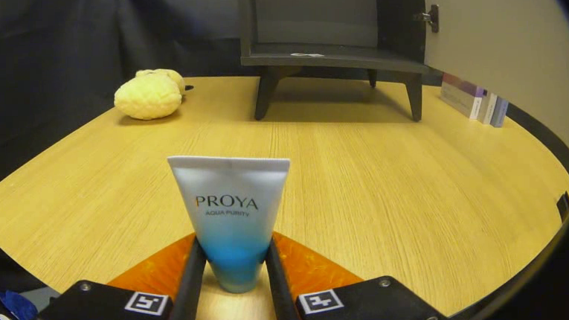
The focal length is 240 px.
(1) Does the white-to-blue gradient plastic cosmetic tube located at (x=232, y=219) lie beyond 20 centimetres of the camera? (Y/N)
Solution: N
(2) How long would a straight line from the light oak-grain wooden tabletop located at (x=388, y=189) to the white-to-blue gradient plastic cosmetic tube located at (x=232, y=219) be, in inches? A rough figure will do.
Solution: 8 inches
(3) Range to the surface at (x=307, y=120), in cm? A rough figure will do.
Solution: 41 centimetres
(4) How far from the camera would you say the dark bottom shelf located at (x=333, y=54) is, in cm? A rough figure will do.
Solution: 38 centimetres
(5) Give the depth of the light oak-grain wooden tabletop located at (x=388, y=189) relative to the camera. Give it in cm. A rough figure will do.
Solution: 26 centimetres
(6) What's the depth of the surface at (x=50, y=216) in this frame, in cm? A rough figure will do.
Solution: 17 centimetres
